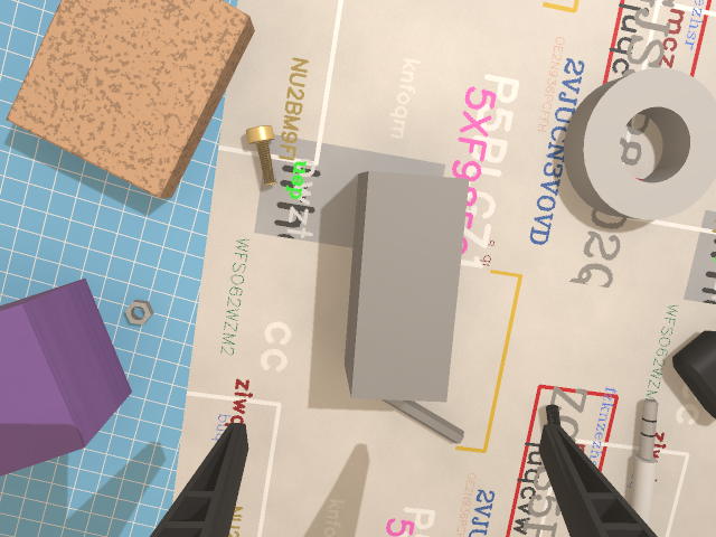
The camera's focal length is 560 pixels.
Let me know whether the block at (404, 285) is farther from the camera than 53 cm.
no

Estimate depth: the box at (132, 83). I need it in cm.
21.4

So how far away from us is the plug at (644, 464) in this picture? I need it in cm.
27.3

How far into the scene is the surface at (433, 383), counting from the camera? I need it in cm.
22.2

